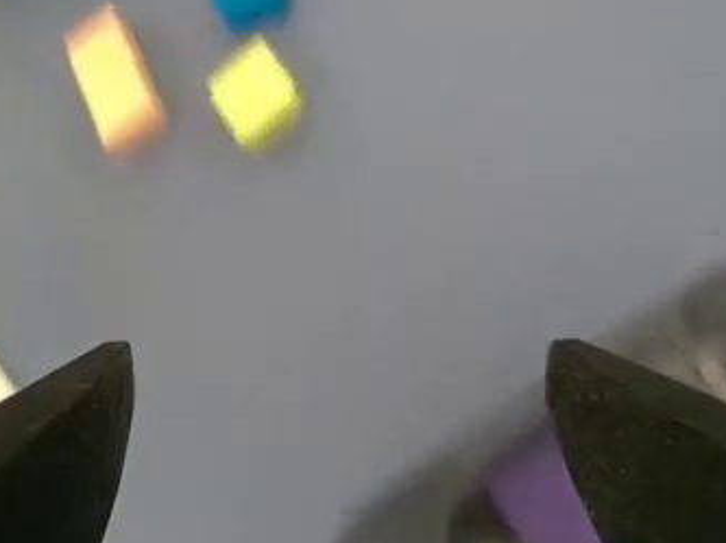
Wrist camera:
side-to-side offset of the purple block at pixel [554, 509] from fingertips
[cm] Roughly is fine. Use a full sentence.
With respect to the gripper tips, the lateral displacement of the purple block at pixel [554, 509] is 7 centimetres right.

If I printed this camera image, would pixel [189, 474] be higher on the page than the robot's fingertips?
No.

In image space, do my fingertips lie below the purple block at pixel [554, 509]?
No.

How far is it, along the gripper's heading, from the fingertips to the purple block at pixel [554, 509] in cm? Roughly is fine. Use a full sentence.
The forward distance from the fingertips along the approach axis to the purple block at pixel [554, 509] is 7 centimetres.

